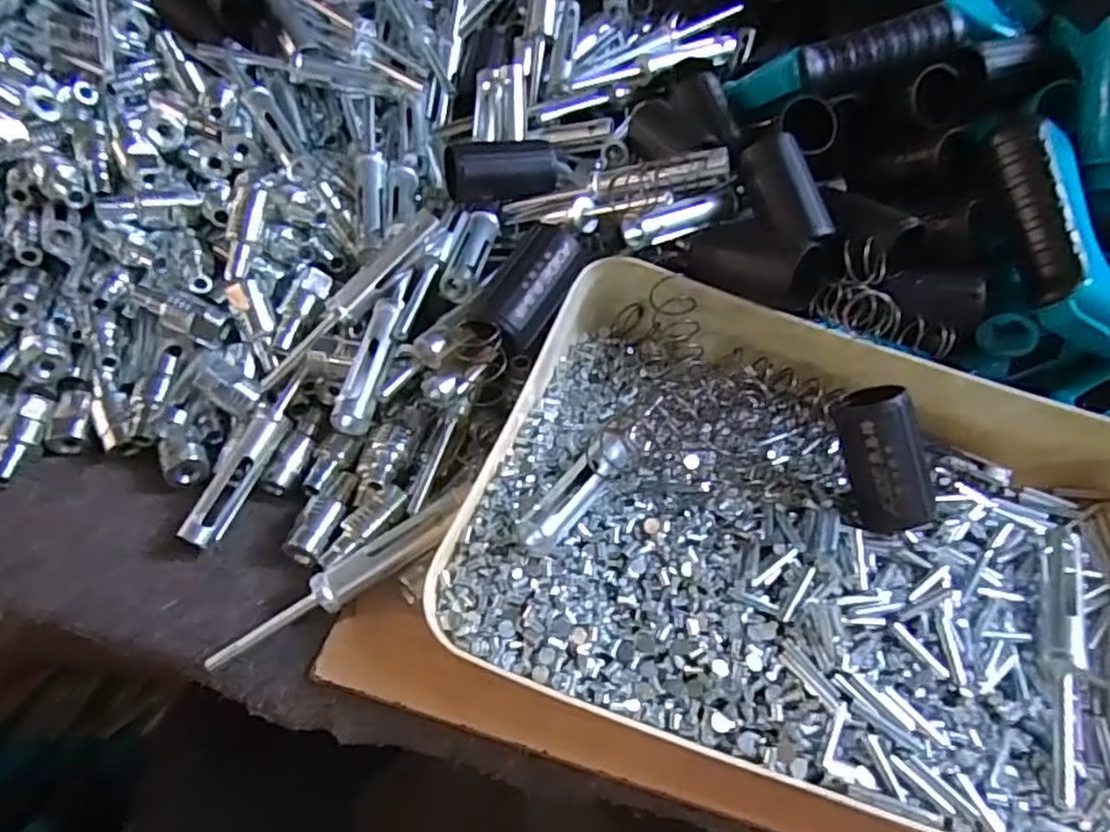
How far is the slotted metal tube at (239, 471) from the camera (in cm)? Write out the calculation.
Edge pixels: (271, 419), (195, 546)
Physical size ≈ 7.6 cm
Apparent size = √((271 - 195)² + (546 - 419)²) = 148 px
Focal length ≈ 690 px
Distance = focal length · physical size / apparent size = 690 · 7.6 / 148 = 35.4 cm
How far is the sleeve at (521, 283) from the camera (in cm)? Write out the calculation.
Edge pixels: (575, 233), (494, 332)
Physical size ≈ 6.3 cm
Apparent size = √((575 - 494)² + (332 - 233)²) = 128 px
Distance = focal length · physical size / apparent size = 690 · 6.3 / 128 = 34.0 cm
